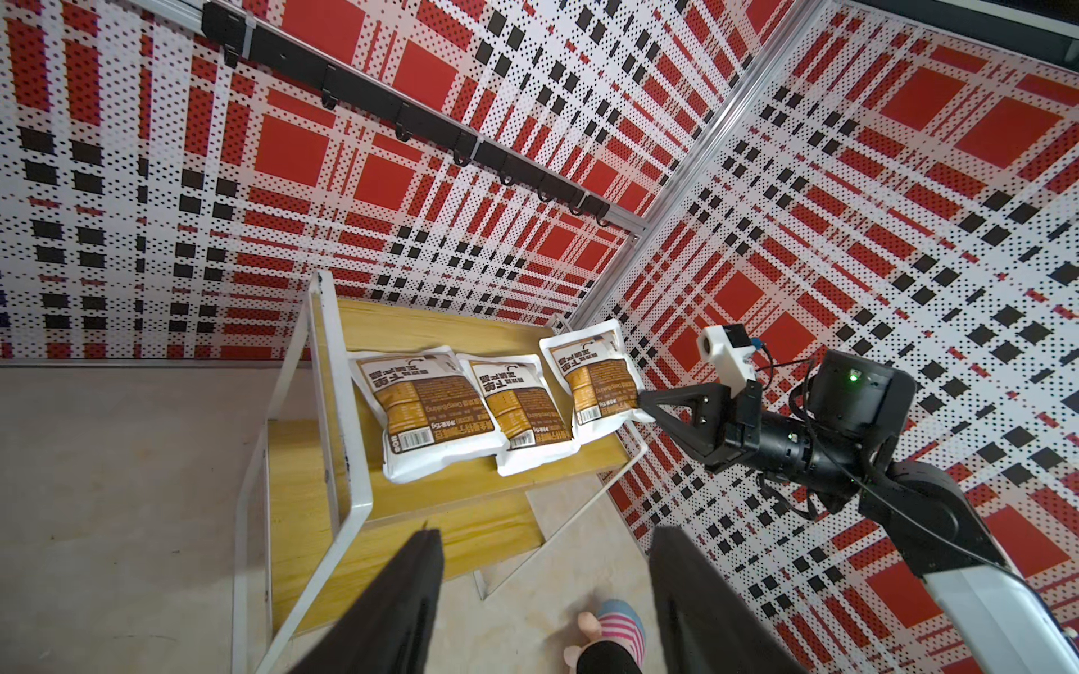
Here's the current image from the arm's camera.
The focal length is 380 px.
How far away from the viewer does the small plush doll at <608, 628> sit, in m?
0.564 m
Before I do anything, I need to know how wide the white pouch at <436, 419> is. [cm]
7.4 cm
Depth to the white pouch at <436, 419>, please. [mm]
270 mm
